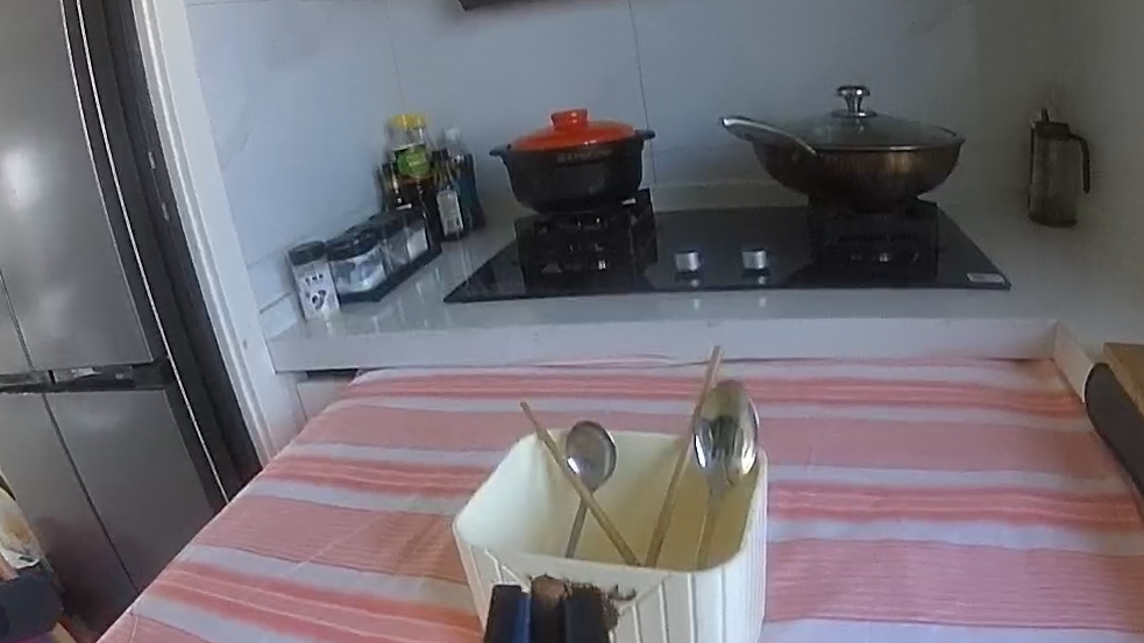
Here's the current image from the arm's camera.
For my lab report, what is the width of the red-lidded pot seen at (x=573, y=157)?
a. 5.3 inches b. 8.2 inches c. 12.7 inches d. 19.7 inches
b.
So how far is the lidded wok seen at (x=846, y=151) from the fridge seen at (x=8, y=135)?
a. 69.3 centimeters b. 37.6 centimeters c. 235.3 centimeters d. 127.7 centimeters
d.
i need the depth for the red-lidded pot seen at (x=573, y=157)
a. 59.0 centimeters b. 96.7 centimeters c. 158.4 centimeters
b.
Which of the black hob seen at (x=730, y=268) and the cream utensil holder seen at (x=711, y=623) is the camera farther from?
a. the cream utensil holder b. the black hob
b.
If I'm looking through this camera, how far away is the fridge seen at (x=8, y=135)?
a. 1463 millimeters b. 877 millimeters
b.
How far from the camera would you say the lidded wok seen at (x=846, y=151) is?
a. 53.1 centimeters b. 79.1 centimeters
b.
